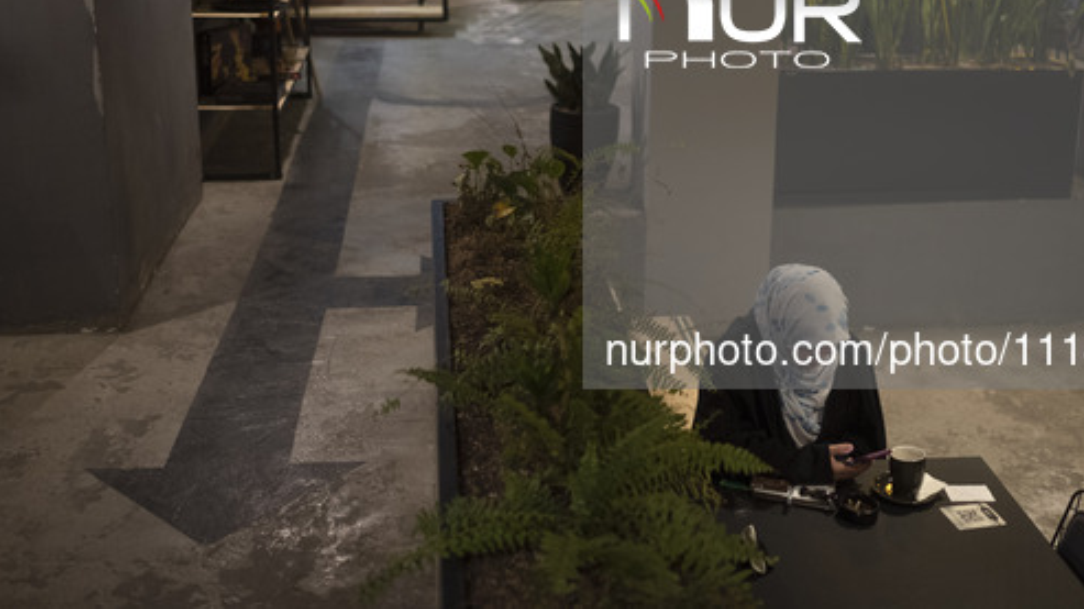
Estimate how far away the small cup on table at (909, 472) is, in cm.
264.1
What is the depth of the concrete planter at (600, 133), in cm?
537.5
